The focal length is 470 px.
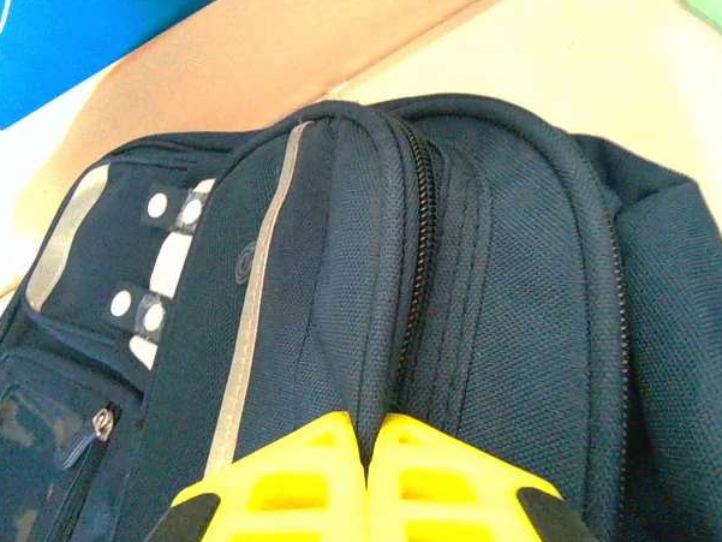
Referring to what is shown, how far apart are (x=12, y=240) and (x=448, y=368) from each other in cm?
53.1

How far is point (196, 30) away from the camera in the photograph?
1.342ft

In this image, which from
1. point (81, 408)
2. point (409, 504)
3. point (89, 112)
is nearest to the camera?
point (409, 504)

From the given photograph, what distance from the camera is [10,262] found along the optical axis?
19.30 inches

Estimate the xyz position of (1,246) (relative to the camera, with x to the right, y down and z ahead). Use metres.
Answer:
(-0.363, -0.024, 0.473)

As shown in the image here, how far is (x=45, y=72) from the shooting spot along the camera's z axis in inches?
14.89

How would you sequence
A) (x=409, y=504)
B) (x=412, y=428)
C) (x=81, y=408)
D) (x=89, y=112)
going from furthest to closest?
(x=89, y=112)
(x=81, y=408)
(x=412, y=428)
(x=409, y=504)

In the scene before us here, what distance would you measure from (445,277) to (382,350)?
0.084 ft

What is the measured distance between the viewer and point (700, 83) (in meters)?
0.394

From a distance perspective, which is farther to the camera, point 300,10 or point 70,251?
point 300,10

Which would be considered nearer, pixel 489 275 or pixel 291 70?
pixel 489 275

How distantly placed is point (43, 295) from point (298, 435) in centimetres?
29.1

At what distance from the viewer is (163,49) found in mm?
408

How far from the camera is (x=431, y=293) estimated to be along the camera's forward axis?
0.103m

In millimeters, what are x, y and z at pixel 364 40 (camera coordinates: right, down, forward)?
(4, -247, 499)

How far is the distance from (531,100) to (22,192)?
1.594 feet

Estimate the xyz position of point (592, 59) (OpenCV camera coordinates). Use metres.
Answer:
(0.216, -0.197, 0.433)

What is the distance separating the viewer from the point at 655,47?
42.1 cm

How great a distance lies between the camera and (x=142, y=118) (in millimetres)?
446

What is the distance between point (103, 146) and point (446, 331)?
45.7cm

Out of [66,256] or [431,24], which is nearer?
[66,256]

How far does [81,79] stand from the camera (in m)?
0.396

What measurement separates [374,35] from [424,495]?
0.515 m
